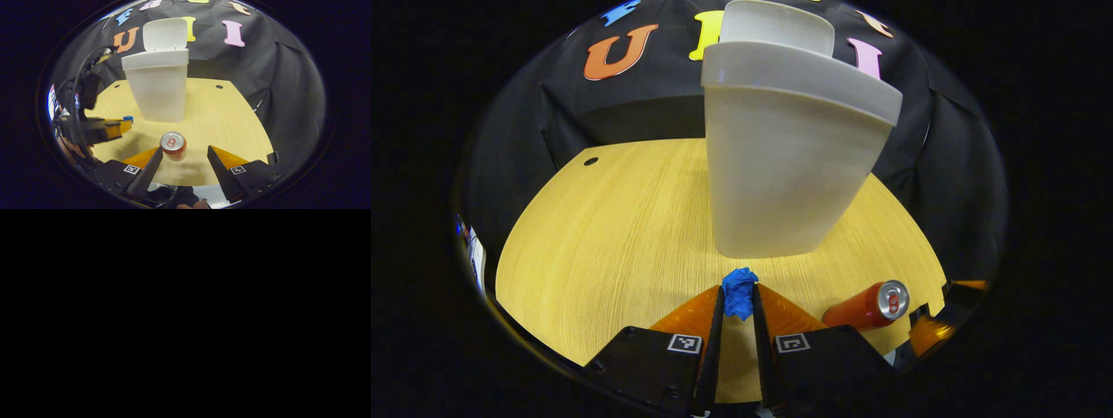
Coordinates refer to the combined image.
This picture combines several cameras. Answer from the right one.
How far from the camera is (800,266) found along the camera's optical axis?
0.774 ft

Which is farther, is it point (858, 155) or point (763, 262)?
point (763, 262)

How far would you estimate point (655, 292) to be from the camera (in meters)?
0.186

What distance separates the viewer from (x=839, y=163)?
13.6cm

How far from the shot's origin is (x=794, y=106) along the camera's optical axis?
9.8 centimetres

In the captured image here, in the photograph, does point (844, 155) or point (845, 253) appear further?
point (845, 253)

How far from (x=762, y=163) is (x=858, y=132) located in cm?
8.5

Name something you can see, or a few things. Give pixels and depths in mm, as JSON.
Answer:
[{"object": "crumpled paper", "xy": [738, 291], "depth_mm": 141}, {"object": "desktop", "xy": [614, 232], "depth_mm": 243}, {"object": "can", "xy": [866, 304], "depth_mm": 117}, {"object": "garbage bin", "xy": [788, 168], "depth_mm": 138}]

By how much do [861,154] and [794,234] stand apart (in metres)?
0.126

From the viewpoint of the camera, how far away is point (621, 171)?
1.234 feet

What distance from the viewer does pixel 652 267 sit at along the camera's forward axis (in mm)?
211

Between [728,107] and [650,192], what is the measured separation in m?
0.277

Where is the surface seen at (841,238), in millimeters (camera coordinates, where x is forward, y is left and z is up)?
(280, -173, -47)

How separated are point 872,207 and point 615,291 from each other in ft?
1.689

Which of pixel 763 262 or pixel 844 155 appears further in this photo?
pixel 763 262

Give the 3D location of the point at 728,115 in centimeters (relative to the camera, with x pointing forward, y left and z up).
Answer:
(10.6, 0.8, 7.3)

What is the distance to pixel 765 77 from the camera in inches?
3.27

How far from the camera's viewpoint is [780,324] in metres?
0.086
